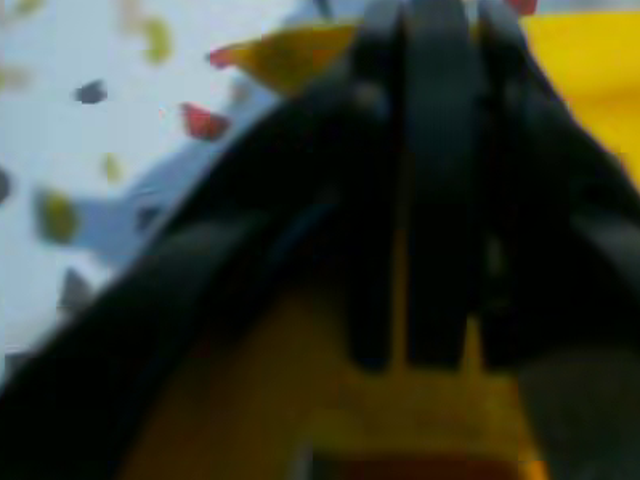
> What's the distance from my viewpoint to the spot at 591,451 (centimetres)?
8 cm
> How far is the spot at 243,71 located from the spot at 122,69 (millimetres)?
35 mm
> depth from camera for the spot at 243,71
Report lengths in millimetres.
229 mm
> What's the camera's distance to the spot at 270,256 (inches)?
3 in
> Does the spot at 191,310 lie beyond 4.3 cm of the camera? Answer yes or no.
yes
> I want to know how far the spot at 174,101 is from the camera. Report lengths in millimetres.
236 mm
